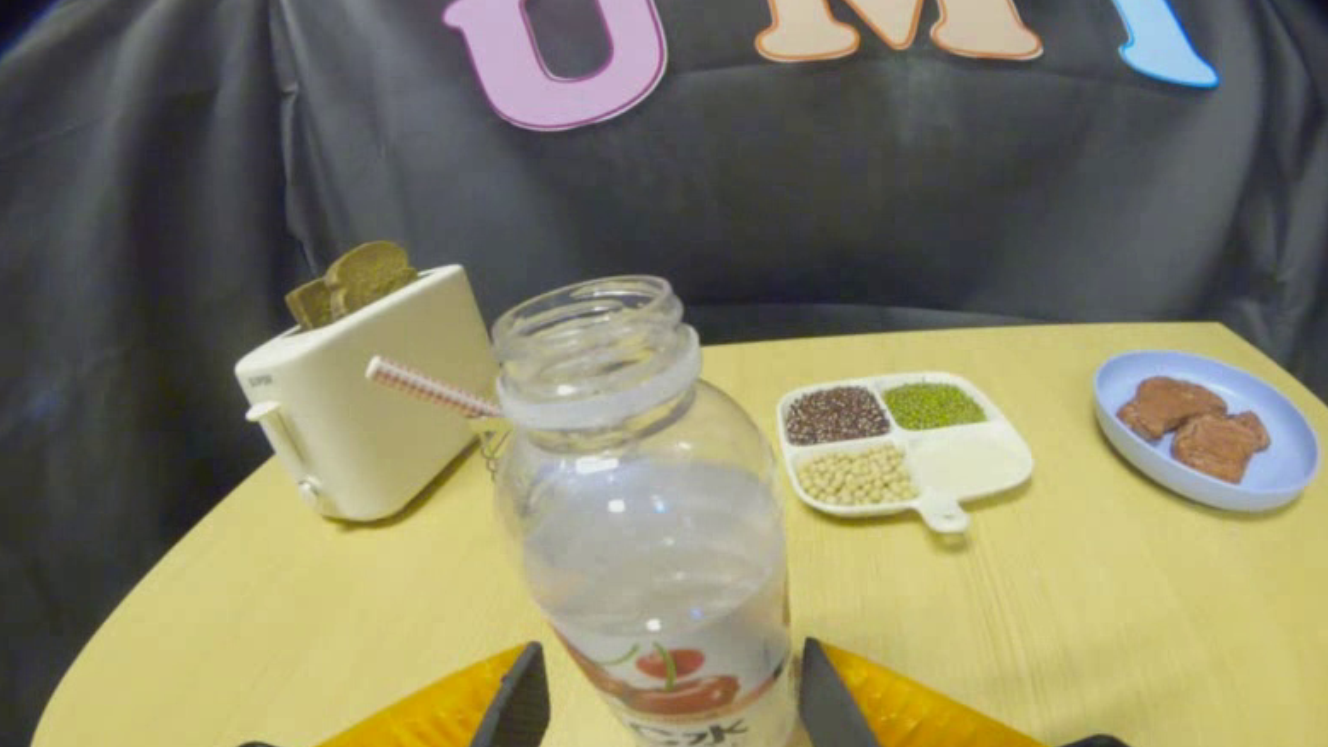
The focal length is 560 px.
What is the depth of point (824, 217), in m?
0.589
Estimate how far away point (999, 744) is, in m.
0.084
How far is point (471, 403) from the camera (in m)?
0.277
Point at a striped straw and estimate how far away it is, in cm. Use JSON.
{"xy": [384, 372], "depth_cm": 25.5}
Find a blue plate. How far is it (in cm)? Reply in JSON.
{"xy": [1112, 386], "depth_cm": 34.5}
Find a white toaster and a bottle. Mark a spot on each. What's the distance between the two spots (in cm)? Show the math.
White toaster: pixel (362, 440), depth ≈ 35.1 cm
Bottle: pixel (635, 474), depth ≈ 10.3 cm
Gap in the image plane ≈ 22.4 cm
Depth gap = 35.1 - 10.3 = 24.8 cm
Straight-line distance = √(gap in the image plane² + depth gap²) = √(22.4² + 24.8²) = 33.4 cm
